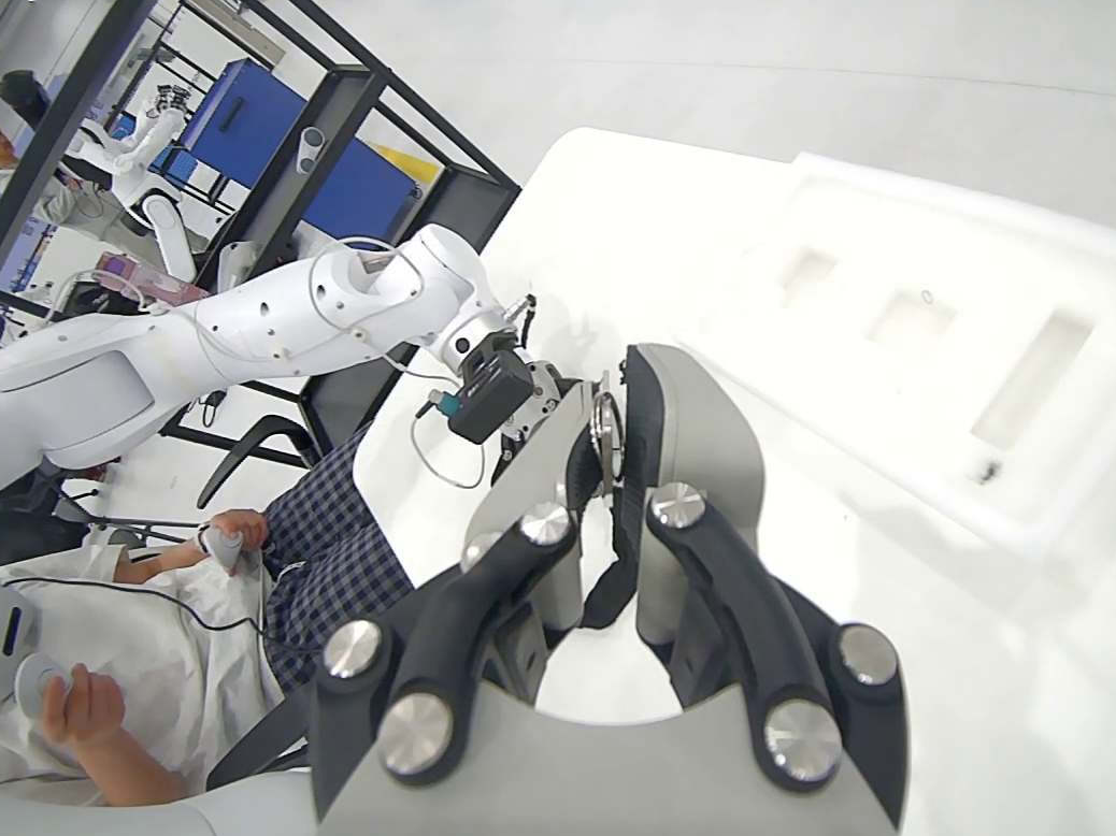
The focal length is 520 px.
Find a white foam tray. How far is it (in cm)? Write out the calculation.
Location: (986, 349)
Endpoints: (861, 459), (1022, 203)
Apparent size = √((1022 − 861)² + (459 − 203)²) = 302 px
Real size ≈ 21.1 cm
Distance from the camera = focal length × real size / apparent size = 520 × 21.1 / 302 = 36.3 cm
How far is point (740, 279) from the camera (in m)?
0.456
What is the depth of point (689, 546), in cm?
8.0
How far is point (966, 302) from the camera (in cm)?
34.9
